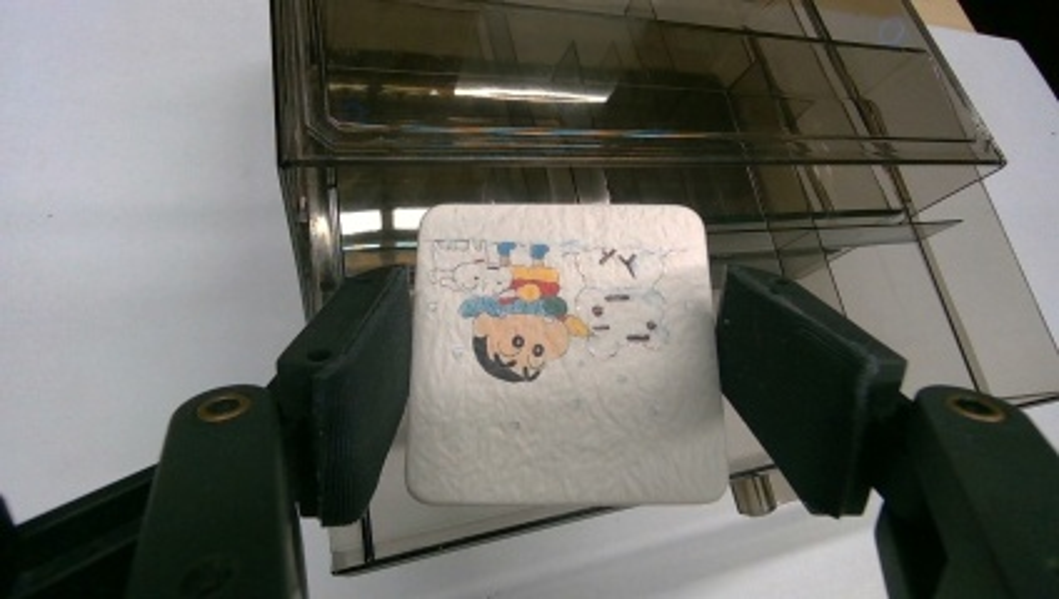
Prompt: To grasp the white square coaster at [563, 405], what opening width is needed? Answer in mm.
Response: 54

